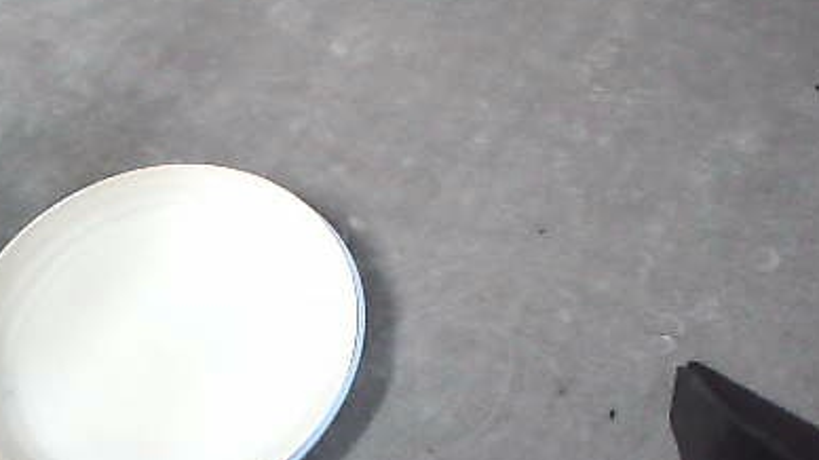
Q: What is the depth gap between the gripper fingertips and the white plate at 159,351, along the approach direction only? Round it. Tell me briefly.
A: About 33 centimetres, forward only.
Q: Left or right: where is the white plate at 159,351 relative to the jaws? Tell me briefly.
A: Left!
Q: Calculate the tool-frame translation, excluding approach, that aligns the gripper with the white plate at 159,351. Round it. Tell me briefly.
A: You'd move 9 centimetres to the left and 20 centimetres down.
